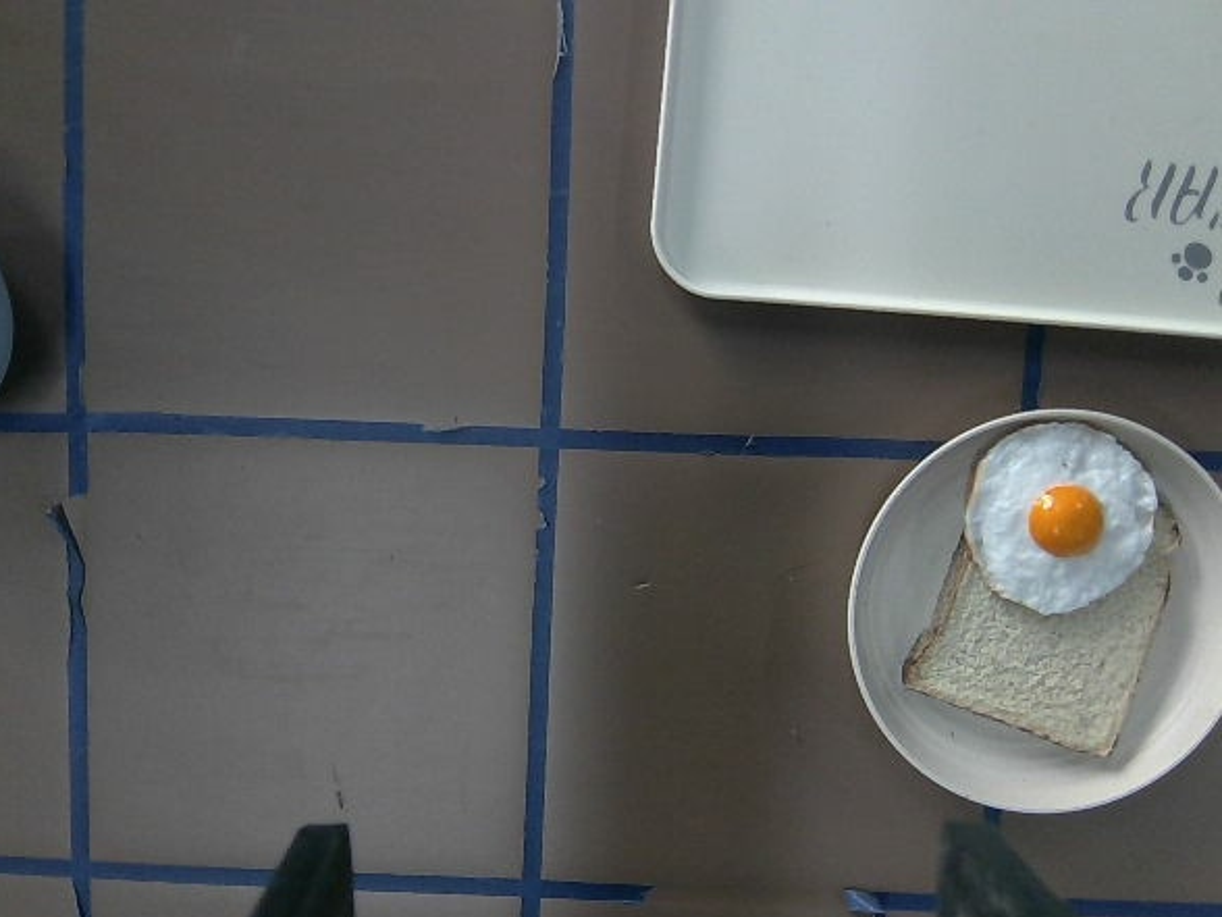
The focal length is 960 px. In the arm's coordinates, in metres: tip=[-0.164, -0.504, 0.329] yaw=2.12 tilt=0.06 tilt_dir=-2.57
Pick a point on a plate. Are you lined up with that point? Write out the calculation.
Plate: at (1002, 768)
Spot straight below the gripper: (594, 581)
Gap right in the picture ≈ 0.204 m
Gap up in the picture ≈ -0.098 m
Picture right, in the arm's axes = (cos(yaw), sin(yaw)) = (cos(2.12), sin(2.12)) = (-0.522, 0.853)
Picture up, in the arm's axes = (-sin(yaw), cos(yaw)) = (-0.853, -0.522)
Move = gap right × picture right + gap up × picture up = 0.204 × (-0.522, 0.853) + (-0.098) × (-0.853, -0.522) = (-0.023, 0.225) m
Target = tip + move = (-0.164, -0.504) + (-0.023, 0.225) = (-0.187, -0.279) m
Distance to move = √((-0.023)² + 0.225²) = 0.226 m
Lined up (within 0.02 m)? 0.226 ≥ 0.02, so no
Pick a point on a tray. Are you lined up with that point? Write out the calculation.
Tray: at (946, 156)
Spot straight below the gripper: (594, 581)
Gap right in the picture ≈ 0.178 m
Gap up in the picture ≈ 0.206 m
Picture right, in the arm's axes = (cos(yaw), sin(yaw)) = (cos(2.12), sin(2.12)) = (-0.522, 0.853)
Picture up, in the arm's axes = (-sin(yaw), cos(yaw)) = (-0.853, -0.522)
Move = gap right × picture right + gap up × picture up = 0.178 × (-0.522, 0.853) + 0.206 × (-0.853, -0.522) = (-0.269, 0.044) m
Target = tip + move = (-0.164, -0.504) + (-0.269, 0.044) = (-0.433, -0.460) m
Distance to move = √((-0.269)² + 0.044²) = 0.273 m
Lined up (within 0.02 m)? 0.273 ≥ 0.02, so no
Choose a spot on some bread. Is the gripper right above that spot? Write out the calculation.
Bread: at (1058, 676)
Spot straight below the gripper: (594, 581)
Gap right in the picture ≈ 0.228 m
Gap up in the picture ≈ -0.051 m
Picture right, in the arm's axes = (cos(yaw), sin(yaw)) = (cos(2.12), sin(2.12)) = (-0.522, 0.853)
Picture up, in the arm's axes = (-sin(yaw), cos(yaw)) = (-0.853, -0.522)
Move = gap right × picture right + gap up × picture up = 0.228 × (-0.522, 0.853) + (-0.051) × (-0.853, -0.522) = (-0.076, 0.221) m
Target = tip + move = (-0.164, -0.504) + (-0.076, 0.221) = (-0.240, -0.283) m
Distance to move = √((-0.076)² + 0.221²) = 0.234 m
Lined up (within 0.02 m)? 0.234 ≥ 0.02, so no
